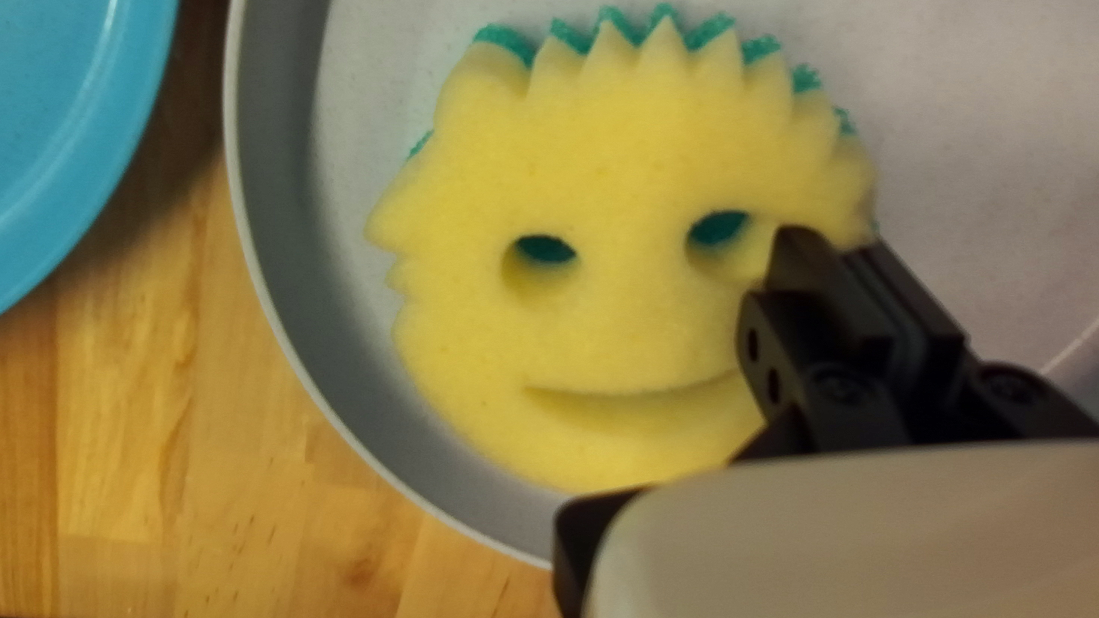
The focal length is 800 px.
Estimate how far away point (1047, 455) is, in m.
0.078
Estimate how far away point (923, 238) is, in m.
0.205
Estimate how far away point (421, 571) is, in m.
0.257
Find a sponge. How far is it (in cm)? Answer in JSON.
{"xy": [583, 319], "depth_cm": 16.0}
